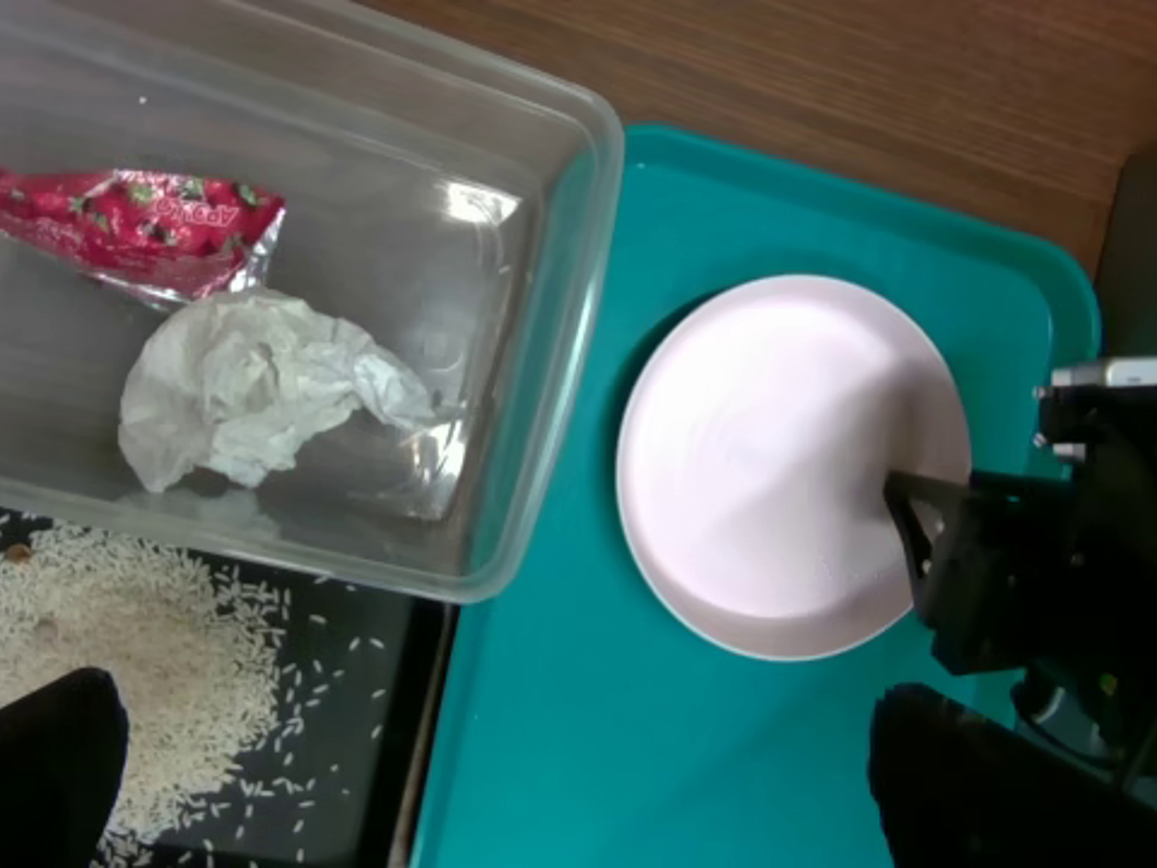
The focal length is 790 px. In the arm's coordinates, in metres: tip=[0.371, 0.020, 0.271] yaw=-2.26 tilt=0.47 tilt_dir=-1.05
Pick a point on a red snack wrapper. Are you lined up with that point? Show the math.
Red snack wrapper: pixel (165, 232)
Going straight down, the gripper lands at: (392, 497)
Error right in the picture ≈ -0.097 m
Error up in the picture ≈ 0.113 m
Picture right, in the arm's axes = (cos(yaw), sin(yaw)) = (cos(-2.26), sin(-2.26)) = (-0.636, -0.772)
Picture up, in the arm's axes = (-sin(yaw), cos(yaw)) = (0.772, -0.636)
Move = error right · picture right + error up · picture up = -0.097 · (-0.636, -0.772) + 0.113 · (0.772, -0.636) = (0.149, 0.003) m
New position = tip + move = (0.371, 0.020) + (0.149, 0.003) = (0.520, 0.023) m
Length of the move = √(0.149² + 0.003²) = 0.149 m
Lined up (within 0.02 m)? 0.149 ≥ 0.02, so no
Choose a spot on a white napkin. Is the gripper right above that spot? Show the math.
White napkin: pixel (254, 374)
Going straight down, the gripper lands at: (392, 497)
Error right in the picture ≈ -0.059 m
Error up in the picture ≈ 0.053 m
Picture right, in the arm's axes = (cos(yaw), sin(yaw)) = (cos(-2.26), sin(-2.26)) = (-0.636, -0.772)
Picture up, in the arm's axes = (-sin(yaw), cos(yaw)) = (0.772, -0.636)
Move = error right · picture right + error up · picture up = -0.059 · (-0.636, -0.772) + 0.053 · (0.772, -0.636) = (0.078, 0.012) m
New position = tip + move = (0.371, 0.020) + (0.078, 0.012) = (0.449, 0.032) m
Length of the move = √(0.078² + 0.012²) = 0.079 m
Lined up (within 0.02 m)? 0.079 ≥ 0.02, so no
